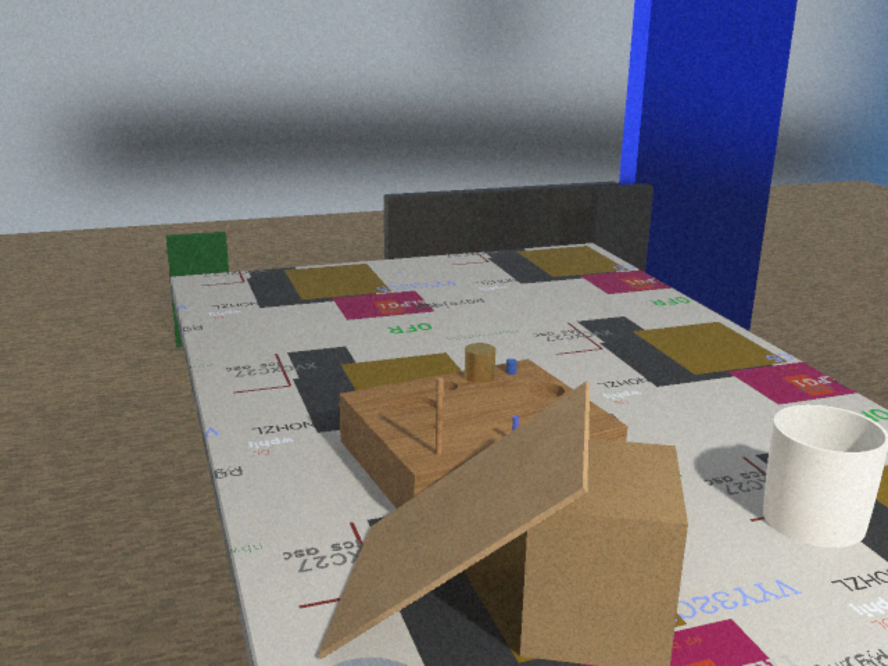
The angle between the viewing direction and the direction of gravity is 69 deg.
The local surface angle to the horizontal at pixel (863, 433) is 89 deg.
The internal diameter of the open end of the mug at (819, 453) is 8.3cm.
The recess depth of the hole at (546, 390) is 1.1cm.
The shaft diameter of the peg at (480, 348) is 3.1cm.
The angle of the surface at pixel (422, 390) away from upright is 88 deg.
